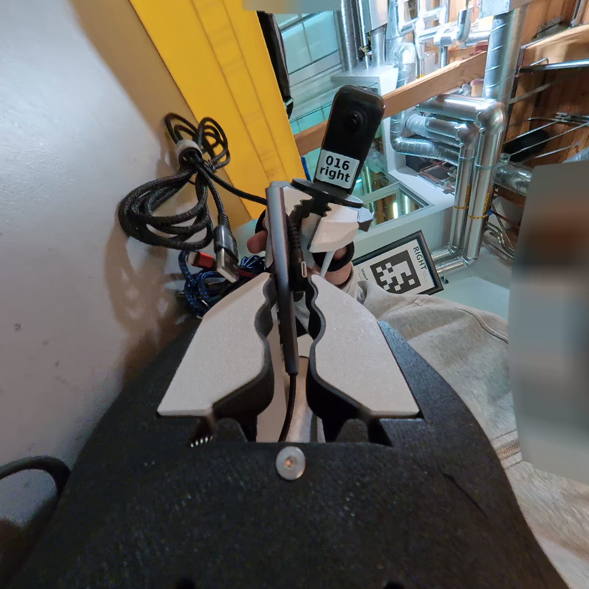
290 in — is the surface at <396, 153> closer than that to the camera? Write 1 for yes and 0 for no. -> 1
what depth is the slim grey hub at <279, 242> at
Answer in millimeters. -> The slim grey hub at <279, 242> sits about 125 mm away.
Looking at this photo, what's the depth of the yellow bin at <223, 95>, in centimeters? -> The depth is 27.2 cm.
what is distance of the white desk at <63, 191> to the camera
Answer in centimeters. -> It's 9.3 cm away.
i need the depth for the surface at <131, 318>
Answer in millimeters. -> It's about 103 mm away.
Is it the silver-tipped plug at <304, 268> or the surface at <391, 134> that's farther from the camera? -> Looks like the surface at <391, 134>.
